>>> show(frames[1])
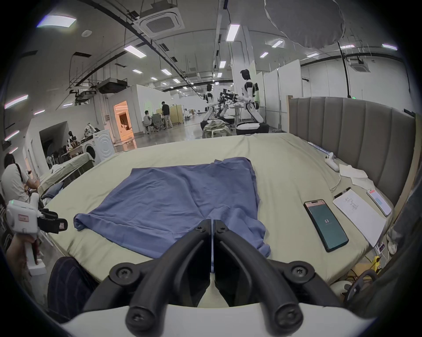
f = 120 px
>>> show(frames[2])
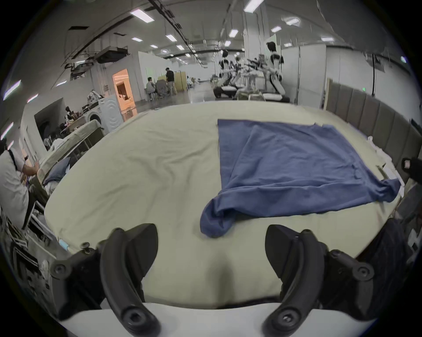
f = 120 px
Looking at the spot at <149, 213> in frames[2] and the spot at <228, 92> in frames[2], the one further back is the spot at <228, 92> in frames[2].
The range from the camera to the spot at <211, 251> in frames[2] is 5.7 in.
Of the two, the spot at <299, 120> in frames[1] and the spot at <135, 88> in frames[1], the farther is the spot at <135, 88> in frames[1].
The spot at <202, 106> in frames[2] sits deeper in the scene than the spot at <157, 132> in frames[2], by 11.5 in.
